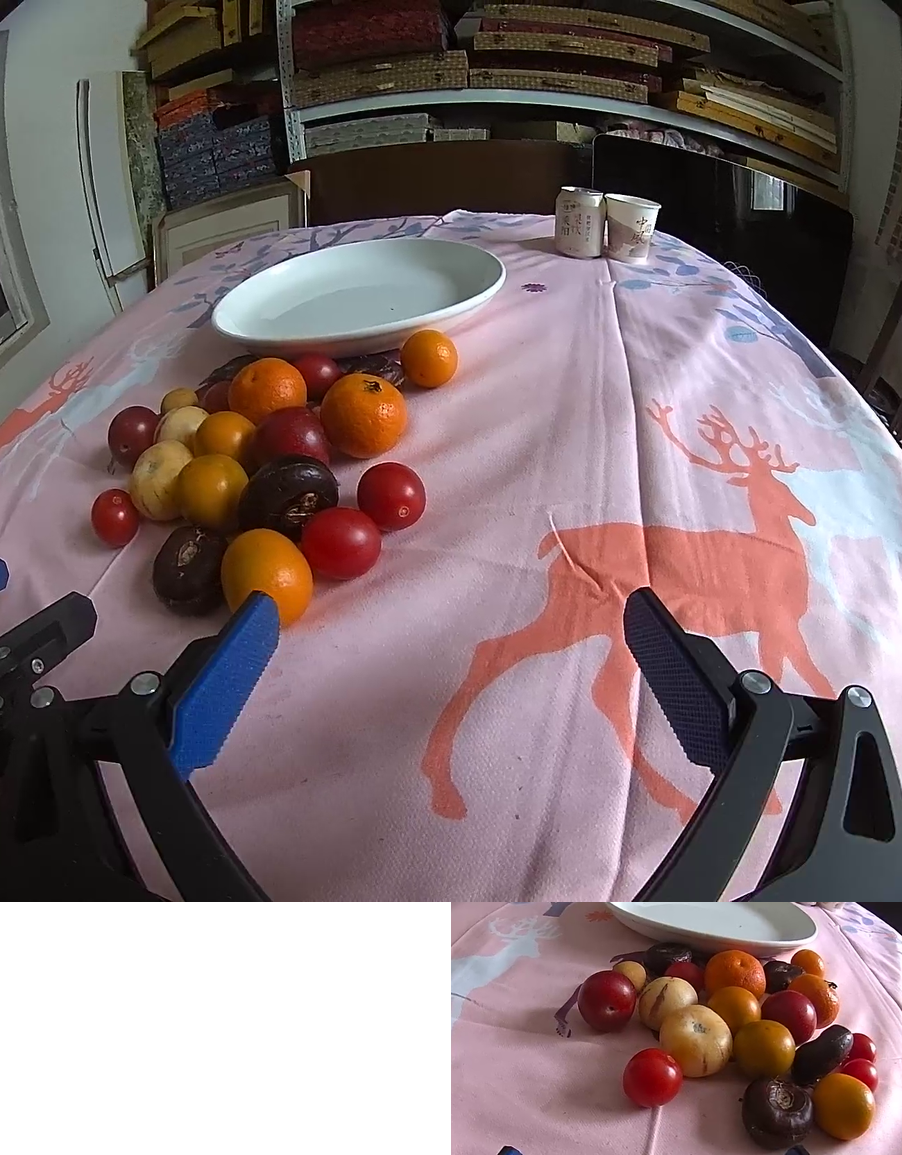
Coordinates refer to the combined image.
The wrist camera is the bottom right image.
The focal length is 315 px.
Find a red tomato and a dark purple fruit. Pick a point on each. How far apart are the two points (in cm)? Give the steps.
Red tomato: pixel (651, 1077), depth ≈ 15.4 cm
Dark purple fruit: pixel (776, 1112), depth ≈ 14.9 cm
Offset in the image plane ≈ 6.6 cm
Depth offset = 15.4 − 14.9 = 0.5 cm
Straight-line distance = √(offset in the image plane² + depth offset²) = √(6.6² + 0.5²) = 6.6 cm
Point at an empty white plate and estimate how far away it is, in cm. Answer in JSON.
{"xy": [708, 911], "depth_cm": 37.1}
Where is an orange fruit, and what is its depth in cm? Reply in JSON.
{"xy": [842, 1106], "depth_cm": 14.6}
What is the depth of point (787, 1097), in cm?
15.7
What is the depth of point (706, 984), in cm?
22.1
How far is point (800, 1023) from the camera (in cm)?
19.2
